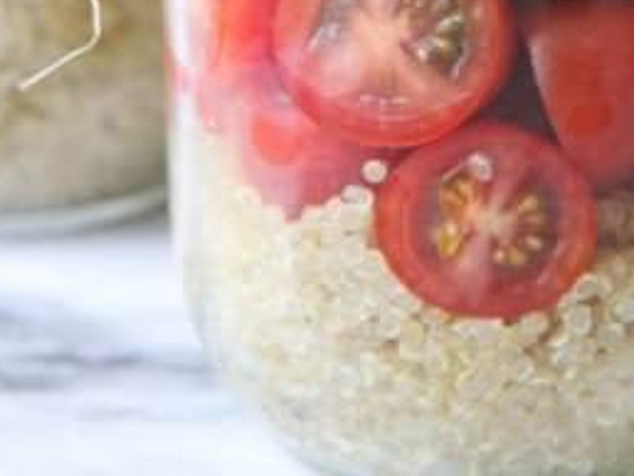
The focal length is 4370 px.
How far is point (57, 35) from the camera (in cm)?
62.1
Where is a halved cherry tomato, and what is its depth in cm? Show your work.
Pixel: (393, 33)
Edge pixels: (275, 33), (514, 33)
Span in pixels = 514 - 275 = 239 px
Actual span ≈ 2.9 cm
Depth = focal length * actual span / span in pixels = 4370 * 2.9 / 239 = 53.0 cm
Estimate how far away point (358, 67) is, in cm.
53.0
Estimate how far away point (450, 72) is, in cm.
52.7
